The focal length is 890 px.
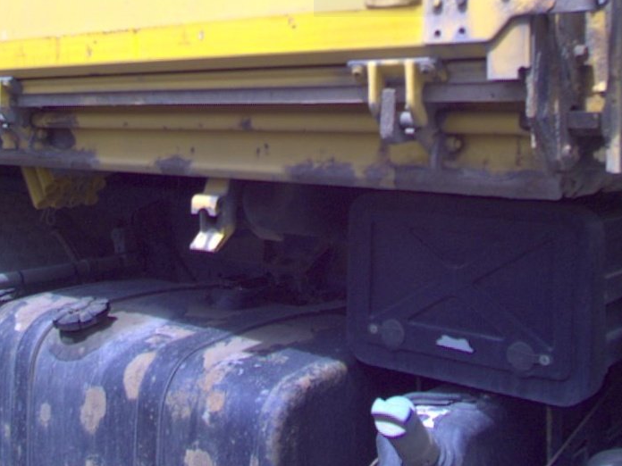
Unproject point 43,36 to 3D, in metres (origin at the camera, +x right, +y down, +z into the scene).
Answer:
(-0.57, -0.41, 1.83)

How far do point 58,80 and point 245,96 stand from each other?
0.37 m

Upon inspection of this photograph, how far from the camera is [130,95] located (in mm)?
1549

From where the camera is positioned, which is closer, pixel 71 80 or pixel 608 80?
pixel 608 80

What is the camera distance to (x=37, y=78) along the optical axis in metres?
1.55

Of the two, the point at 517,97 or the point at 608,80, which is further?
the point at 517,97

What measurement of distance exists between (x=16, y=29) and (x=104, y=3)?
0.65ft

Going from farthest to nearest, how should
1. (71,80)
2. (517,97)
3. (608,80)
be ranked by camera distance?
(71,80) > (517,97) > (608,80)

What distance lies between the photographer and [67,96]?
1.53 meters

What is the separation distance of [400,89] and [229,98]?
33 centimetres

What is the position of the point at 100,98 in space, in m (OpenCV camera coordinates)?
(-0.37, -0.23, 1.51)

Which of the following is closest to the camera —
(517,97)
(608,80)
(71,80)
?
(608,80)

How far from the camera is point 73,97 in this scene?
59.6 inches

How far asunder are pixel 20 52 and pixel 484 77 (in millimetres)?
1118

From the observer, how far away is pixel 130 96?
1.50 m

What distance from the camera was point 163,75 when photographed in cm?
174

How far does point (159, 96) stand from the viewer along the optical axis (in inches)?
58.5

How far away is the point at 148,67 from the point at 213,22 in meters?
0.32

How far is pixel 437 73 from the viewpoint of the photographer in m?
1.20

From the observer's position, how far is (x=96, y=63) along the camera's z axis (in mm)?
1560

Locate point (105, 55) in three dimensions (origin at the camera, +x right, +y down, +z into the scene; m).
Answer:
(-0.36, -0.30, 1.51)

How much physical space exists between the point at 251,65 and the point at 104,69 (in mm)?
547

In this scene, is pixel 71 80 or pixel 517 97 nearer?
pixel 517 97
